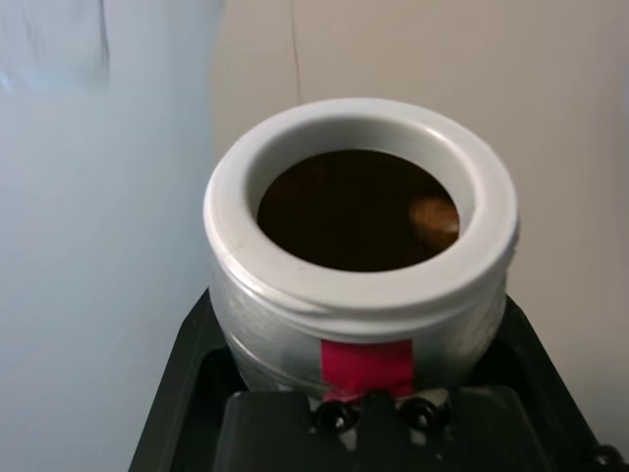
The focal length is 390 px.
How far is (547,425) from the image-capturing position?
68 mm

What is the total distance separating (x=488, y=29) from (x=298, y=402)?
273mm

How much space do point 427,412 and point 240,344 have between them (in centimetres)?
3.4

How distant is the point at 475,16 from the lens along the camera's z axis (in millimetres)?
258

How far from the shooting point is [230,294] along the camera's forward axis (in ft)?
0.218

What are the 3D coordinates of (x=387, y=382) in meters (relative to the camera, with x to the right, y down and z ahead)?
(0.012, 0.024, 0.064)

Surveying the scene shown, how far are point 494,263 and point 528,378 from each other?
0.029m

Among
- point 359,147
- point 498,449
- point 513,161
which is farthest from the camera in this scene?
point 513,161

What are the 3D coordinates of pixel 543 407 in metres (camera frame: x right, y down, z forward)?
(0.041, 0.031, 0.070)

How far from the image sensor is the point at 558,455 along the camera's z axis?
0.207ft

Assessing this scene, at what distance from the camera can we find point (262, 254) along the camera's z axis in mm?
62

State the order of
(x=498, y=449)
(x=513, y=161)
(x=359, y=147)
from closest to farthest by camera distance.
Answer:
(x=498, y=449) → (x=359, y=147) → (x=513, y=161)

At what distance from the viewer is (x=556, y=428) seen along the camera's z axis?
6.7 centimetres

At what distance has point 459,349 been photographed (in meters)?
0.069

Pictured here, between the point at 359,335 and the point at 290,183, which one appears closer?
the point at 359,335

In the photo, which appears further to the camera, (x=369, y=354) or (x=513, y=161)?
(x=513, y=161)

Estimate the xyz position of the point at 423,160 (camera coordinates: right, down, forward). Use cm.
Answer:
(2.2, -1.6, 7.9)

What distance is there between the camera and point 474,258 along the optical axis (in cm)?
6.2

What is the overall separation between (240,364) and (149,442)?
20mm

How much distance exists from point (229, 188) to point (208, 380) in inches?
1.57

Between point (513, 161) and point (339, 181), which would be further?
point (513, 161)

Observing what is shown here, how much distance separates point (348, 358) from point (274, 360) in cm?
1.4

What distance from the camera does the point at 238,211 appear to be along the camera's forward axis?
68mm
